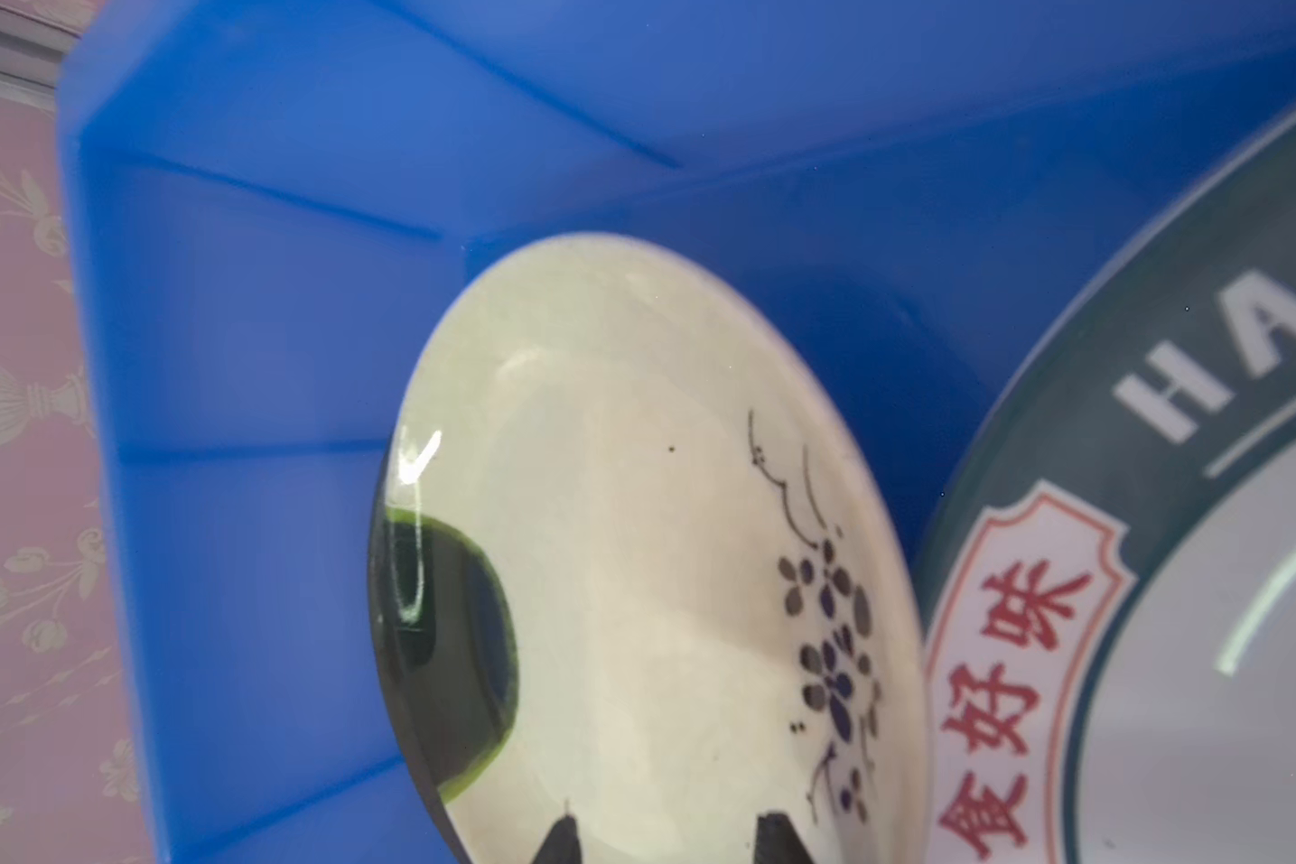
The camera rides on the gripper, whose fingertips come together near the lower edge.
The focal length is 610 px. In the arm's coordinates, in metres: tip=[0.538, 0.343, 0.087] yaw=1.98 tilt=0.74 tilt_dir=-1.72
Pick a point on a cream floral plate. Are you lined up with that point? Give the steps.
Cream floral plate: pixel (639, 586)
Going straight down, the gripper lands at: (762, 760)
Gap right in the picture ≈ -0.031 m
Gap up in the picture ≈ 0.029 m
Picture right, in the arm's axes = (cos(yaw), sin(yaw)) = (cos(1.98), sin(1.98)) = (-0.398, 0.917)
Picture up, in the arm's axes = (-sin(yaw), cos(yaw)) = (-0.917, -0.398)
Move = gap right × picture right + gap up × picture up = -0.031 × (-0.398, 0.917) + 0.029 × (-0.917, -0.398) = (-0.014, -0.040) m
Target = tip + move = (0.538, 0.343) + (-0.014, -0.040) = (0.524, 0.303) m
Distance to move = √((-0.014)² + (-0.040)²) = 0.042 m
Lined up (within 0.02 m)? 0.042 ≥ 0.02, so no
